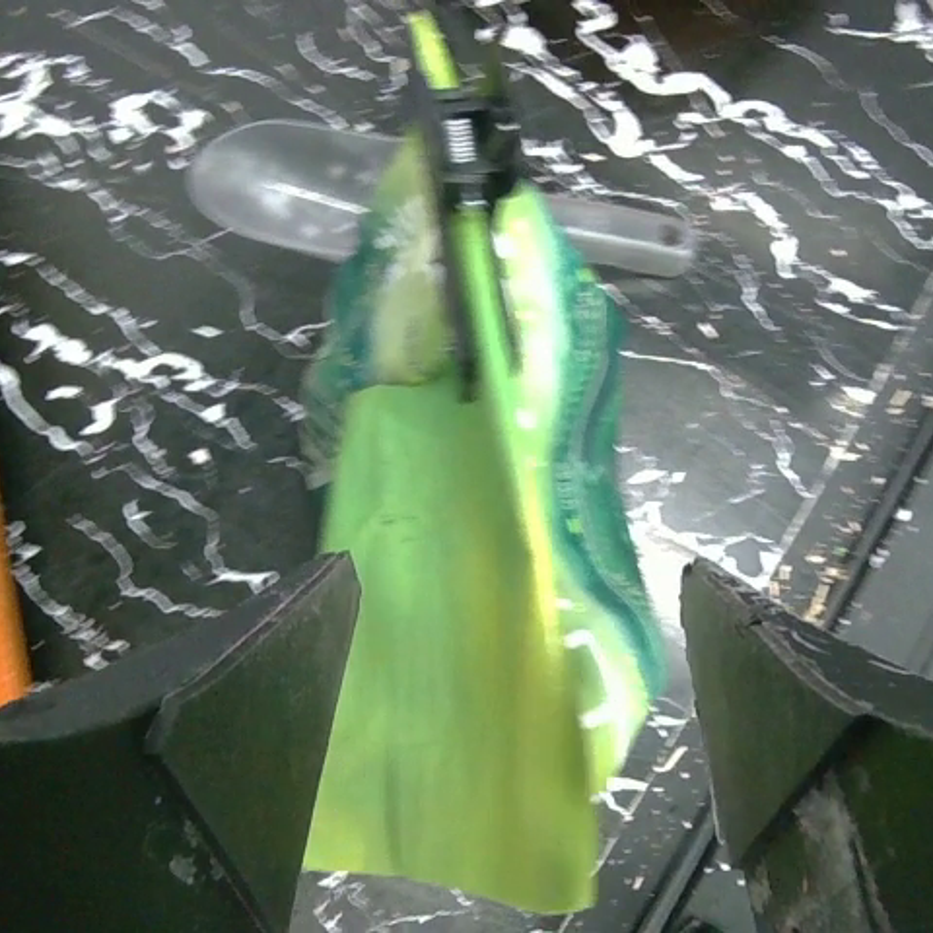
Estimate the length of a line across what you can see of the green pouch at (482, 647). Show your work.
True span ≈ 14.6 cm
Edges: (481, 212), (484, 894)
Apparent span = √((484 − 481)² + (894 − 212)²) = 682 px
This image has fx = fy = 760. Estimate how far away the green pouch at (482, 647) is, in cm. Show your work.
Depth = focal length × true span ÷ apparent span = 760 × 14.6 ÷ 682 = 16.3 cm
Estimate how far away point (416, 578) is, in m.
0.186
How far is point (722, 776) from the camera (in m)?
0.115
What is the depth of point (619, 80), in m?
0.399
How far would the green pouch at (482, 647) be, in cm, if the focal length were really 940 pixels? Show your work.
Depth = focal length × true span ÷ apparent span = 940 × 14.6 ÷ 682 = 20.1 cm
